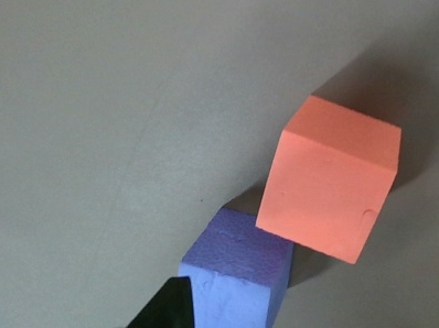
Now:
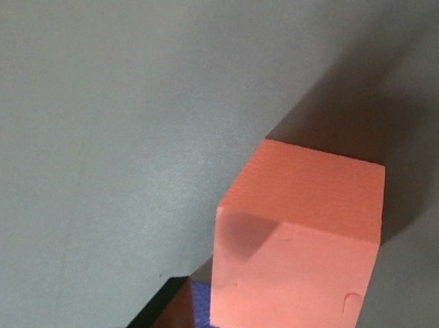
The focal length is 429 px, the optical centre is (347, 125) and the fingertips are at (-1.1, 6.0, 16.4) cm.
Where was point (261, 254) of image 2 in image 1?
[307, 171]
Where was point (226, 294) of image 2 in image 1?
[273, 201]
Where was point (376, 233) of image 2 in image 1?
[394, 166]
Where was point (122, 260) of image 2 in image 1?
[172, 184]
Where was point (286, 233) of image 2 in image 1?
[329, 156]
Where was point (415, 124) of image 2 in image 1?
[428, 98]
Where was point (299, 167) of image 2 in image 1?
[337, 117]
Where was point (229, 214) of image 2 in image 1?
[288, 136]
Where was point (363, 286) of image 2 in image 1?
[378, 205]
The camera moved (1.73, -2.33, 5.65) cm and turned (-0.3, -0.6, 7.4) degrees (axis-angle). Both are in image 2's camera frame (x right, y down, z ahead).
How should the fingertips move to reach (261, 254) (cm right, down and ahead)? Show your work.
Match in image 1: (307, 171)
Lens distortion: small
Without the rotation = (307, 171) rotated by (0.3, 0.6, -7.4) degrees = (318, 173)
Disparity in y = 173 - 254 = -81 px
Pixels from centre = 173 - 125 = 48 px
Depth = (focal length * move down - pixels from centre * move ahead) / disparity = (429 * (-2.33) - 48 * 5.65) / (-81) = (-999.57 - 271.2) / (-81) = -1270.77 / (-81) = 15.7 cm
Right of the camera = (x - centre x) * depth / focal length = (261 - 347) * 15.7 / 429 = -3.1 cm
Down from the camera = (y - centre y) * depth / focal length = (254 - 125) * 15.7 / 429 = 4.7 cm
Offset = (right, down, depth) - fingertips = (-3.1, 4.7, 15.7) - (-1.1, 6.0, 16.4) = (-2.0, -1.3, -0.7) cm
Between the fingers? maybe
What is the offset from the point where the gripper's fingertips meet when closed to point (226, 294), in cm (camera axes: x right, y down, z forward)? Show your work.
Match in image 1: (273, 201)
Lens distortion: small
Without the rotation = (273, 201) rotated by (0.3, 0.6, -7.4) degrees = (288, 207)
Disparity in y = 207 - 294 = -87 px
Pixels from centre = 207 - 125 = 82 px
Depth = (focal length * move down - pixels from centre * move ahead) / disparity = (429 * (-2.33) - 82 * 5.65) / (-87) = (-999.57 - 463.3) / (-87) = -1462.87 / (-87) = 16.8 cm
Right of the camera = (x - centre x) * depth / focal length = (226 - 347) * 16.8 / 429 = -4.7 cm
Down from the camera = (y - centre y) * depth / focal length = (294 - 125) * 16.8 / 429 = 6.6 cm
Offset = (right, down, depth) - fingertips = (-4.7, 6.6, 16.8) - (-1.1, 6.0, 16.4) = (-3.6, 0.6, 0.4) cm
Between the fingers? maybe
